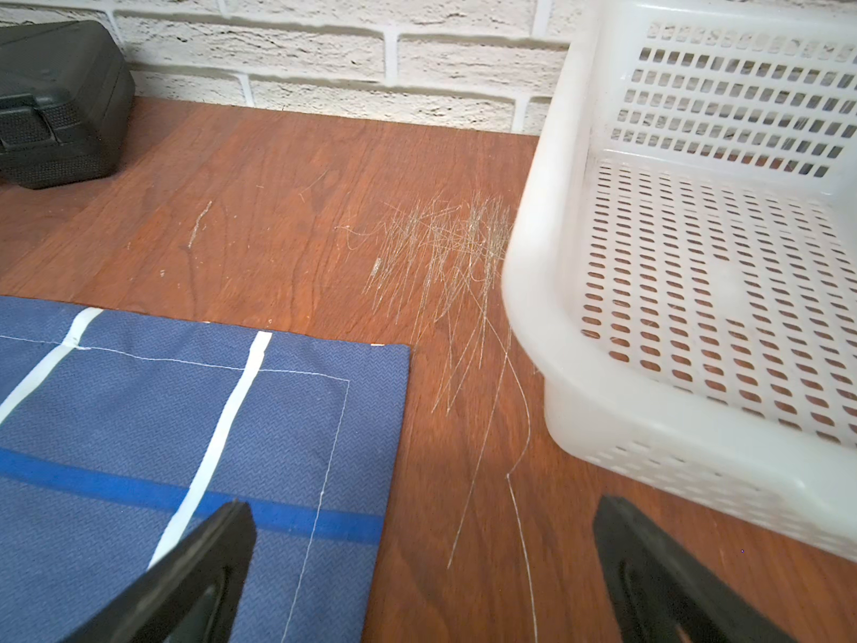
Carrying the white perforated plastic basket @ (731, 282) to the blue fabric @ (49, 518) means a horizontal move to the left in the frame.
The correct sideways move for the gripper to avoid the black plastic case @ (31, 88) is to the right.
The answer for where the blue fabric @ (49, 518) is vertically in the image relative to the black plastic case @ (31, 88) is down.
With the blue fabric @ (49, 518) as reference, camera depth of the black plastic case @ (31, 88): farther.
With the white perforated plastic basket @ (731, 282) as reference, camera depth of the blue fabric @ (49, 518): closer.
